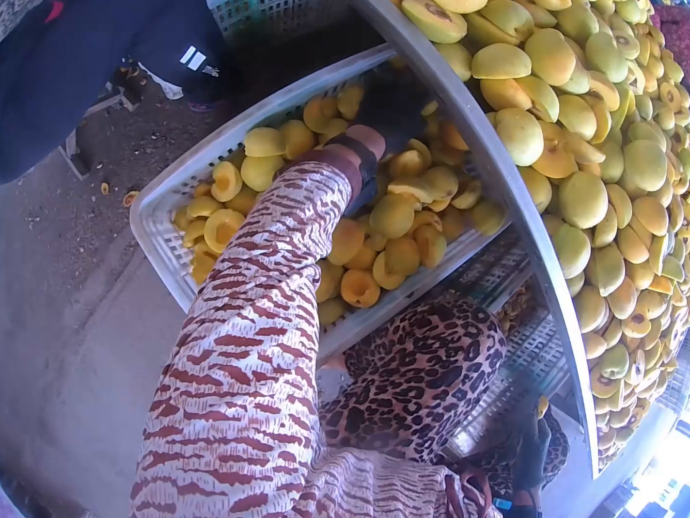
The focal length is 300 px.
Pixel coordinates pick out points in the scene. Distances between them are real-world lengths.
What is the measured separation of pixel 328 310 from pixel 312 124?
29.4 centimetres

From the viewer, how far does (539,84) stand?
0.216 m

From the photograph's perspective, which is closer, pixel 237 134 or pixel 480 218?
pixel 237 134

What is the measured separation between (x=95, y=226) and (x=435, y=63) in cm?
79.7

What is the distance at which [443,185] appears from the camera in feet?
1.369

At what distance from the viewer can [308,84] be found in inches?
14.23

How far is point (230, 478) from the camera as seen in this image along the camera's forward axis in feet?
0.300

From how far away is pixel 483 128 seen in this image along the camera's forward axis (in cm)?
23.4

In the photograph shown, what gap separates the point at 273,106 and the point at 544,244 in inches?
14.83

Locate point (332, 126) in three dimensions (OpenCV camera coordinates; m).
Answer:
(-0.022, -0.212, 0.444)

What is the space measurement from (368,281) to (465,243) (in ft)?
0.559

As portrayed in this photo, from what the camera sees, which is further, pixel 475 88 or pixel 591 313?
pixel 591 313

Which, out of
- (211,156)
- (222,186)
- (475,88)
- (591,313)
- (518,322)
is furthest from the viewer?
(518,322)

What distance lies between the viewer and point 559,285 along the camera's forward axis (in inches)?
10.84

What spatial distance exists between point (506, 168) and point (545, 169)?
0.070 m

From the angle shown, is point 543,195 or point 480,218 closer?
point 543,195

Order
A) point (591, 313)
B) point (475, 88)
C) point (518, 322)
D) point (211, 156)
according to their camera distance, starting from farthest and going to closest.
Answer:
point (518, 322) > point (211, 156) > point (591, 313) > point (475, 88)

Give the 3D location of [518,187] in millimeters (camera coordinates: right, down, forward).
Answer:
(168, -72, 249)

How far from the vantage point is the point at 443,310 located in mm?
370

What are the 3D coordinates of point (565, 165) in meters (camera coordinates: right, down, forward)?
(0.247, -0.109, 0.254)

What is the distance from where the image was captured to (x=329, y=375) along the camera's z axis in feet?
2.253

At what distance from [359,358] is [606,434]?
2.011 ft

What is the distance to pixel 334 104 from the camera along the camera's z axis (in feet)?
1.443
